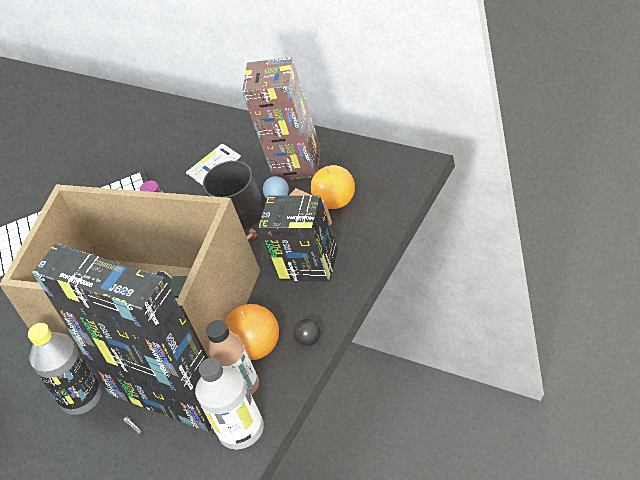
Question: I want to know how far the bottle located at (x=228, y=405) is from the camera. Report lengths in centimeters.
Answer: 161 centimeters

Question: How far off is the point at (x=73, y=175) from whoever took this picture? Report lengths in centimeters.
Answer: 215 centimeters

Question: How much distance separates the camera from the point at (x=435, y=211)? Report lengths in centimeters.
Answer: 236 centimeters

Question: Depth reading at the point at (x=288, y=226)? Report lengths in centimeters.
Answer: 177 centimeters

Question: How much is the distance from the card located at (x=212, y=160) to the point at (x=526, y=341)? Report lengths in centimeters.
Answer: 86 centimeters

Question: What depth does the camera see the mug located at (x=233, y=182) at? Report lengths in centimeters.
Answer: 199 centimeters

Question: How far back from the lens is the card located at (x=212, y=160)? Report lengths in centimeters.
Answer: 209 centimeters

